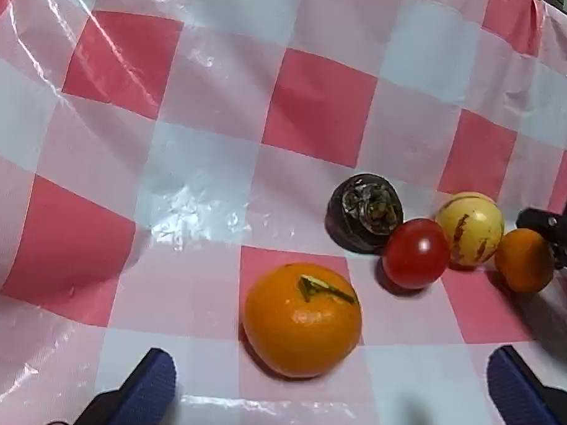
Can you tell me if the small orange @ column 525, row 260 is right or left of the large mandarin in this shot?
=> Right.
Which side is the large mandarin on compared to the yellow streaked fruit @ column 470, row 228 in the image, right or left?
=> Left.
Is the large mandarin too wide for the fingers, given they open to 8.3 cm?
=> No.
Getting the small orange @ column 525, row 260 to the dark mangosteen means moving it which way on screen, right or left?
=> Left.
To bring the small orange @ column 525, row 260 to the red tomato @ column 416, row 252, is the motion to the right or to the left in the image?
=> Left.
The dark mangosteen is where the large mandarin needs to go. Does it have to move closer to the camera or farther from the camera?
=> Farther.
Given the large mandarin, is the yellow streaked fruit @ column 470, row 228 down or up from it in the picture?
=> Up.
